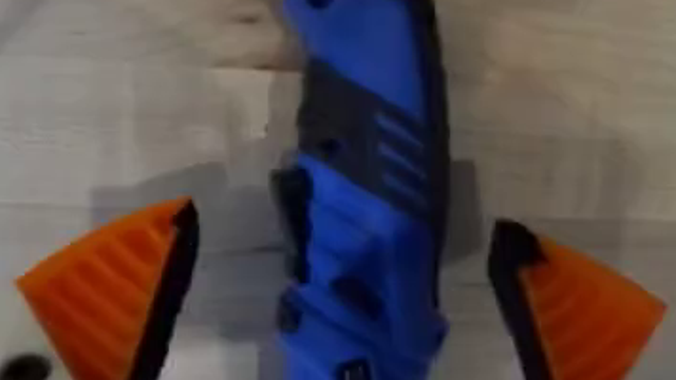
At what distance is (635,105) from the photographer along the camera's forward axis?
24.7 centimetres

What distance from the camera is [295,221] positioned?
20.9cm

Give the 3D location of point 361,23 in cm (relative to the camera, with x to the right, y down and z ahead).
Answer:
(0.7, -4.6, 19.1)

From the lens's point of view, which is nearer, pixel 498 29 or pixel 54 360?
pixel 54 360

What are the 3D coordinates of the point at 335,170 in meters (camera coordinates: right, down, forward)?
(-0.001, -0.006, 0.199)

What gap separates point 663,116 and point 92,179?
199mm

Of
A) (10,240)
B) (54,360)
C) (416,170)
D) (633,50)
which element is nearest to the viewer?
(54,360)

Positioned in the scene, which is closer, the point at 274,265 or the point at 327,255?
the point at 327,255

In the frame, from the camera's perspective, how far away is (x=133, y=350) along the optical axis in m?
0.16

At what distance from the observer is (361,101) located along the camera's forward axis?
19.5cm

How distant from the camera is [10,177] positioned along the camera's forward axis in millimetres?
218

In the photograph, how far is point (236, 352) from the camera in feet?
0.80

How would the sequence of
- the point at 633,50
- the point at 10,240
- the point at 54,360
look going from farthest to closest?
the point at 633,50 → the point at 10,240 → the point at 54,360

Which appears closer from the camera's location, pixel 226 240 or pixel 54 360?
pixel 54 360

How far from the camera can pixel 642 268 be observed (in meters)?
0.26

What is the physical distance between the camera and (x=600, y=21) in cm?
23.8

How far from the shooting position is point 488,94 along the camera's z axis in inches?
9.35

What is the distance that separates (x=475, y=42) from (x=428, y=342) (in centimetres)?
10.0

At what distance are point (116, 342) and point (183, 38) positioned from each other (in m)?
0.10

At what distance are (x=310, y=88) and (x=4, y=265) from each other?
0.12m

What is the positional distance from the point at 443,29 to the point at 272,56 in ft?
0.19

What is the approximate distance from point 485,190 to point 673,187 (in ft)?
0.24

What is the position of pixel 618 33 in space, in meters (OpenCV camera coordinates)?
(0.096, -0.054, 0.240)
